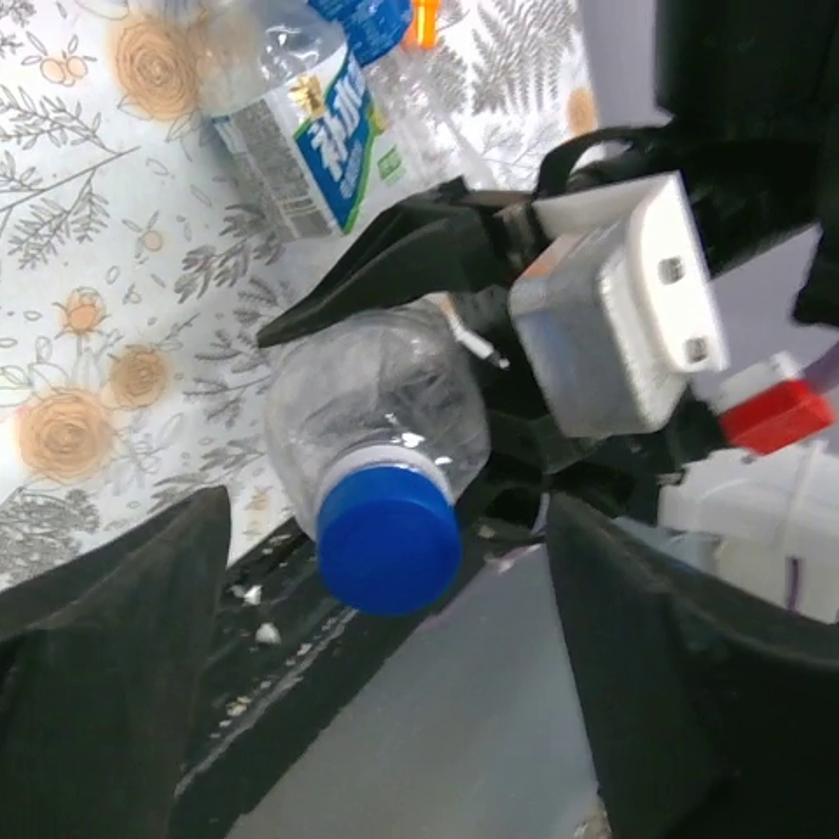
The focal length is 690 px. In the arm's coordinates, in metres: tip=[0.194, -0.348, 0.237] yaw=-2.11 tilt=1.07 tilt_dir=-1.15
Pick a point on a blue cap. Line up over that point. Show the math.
Blue cap: at (390, 540)
Where the gripper would land: (387, 508)
Error right in the image: about -0.008 m
Error up in the image: about -0.005 m
Image right, in the arm's axes = (cos(yaw), sin(yaw)) = (cos(-2.11), sin(-2.11)) = (-0.513, -0.858)
Image up, in the arm's axes = (-sin(yaw), cos(yaw)) = (0.858, -0.513)
Move = error right * image right + error up * image up = -0.008 * (-0.513, -0.858) + (-0.005) * (0.858, -0.513) = (0.000, 0.009) m
Goal = tip + move = (0.194, -0.348) + (0.000, 0.009) = (0.194, -0.339) m
Distance to move = sqrt(0.000^2 + 0.009^2) = 0.009 m
Lined up already (within 0.02 m)? 0.009 < 0.02, so yes
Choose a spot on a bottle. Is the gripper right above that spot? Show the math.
Bottle: at (374, 409)
Where the gripper would land: (387, 508)
Error right in the image: about 0.016 m
Error up in the image: about 0.020 m
Image right, in the arm's axes = (cos(yaw), sin(yaw)) = (cos(-2.11), sin(-2.11)) = (-0.513, -0.858)
Image up, in the arm's axes = (-sin(yaw), cos(yaw)) = (0.858, -0.513)
Move = error right * image right + error up * image up = 0.016 * (-0.513, -0.858) + 0.020 * (0.858, -0.513) = (0.009, -0.024) m
Goal = tip + move = (0.194, -0.348) + (0.009, -0.024) = (0.203, -0.372) m
Distance to move = sqrt(0.009^2 + (-0.024)^2) = 0.026 m
Lined up (within 0.02 m)? 0.026 >= 0.02, so no
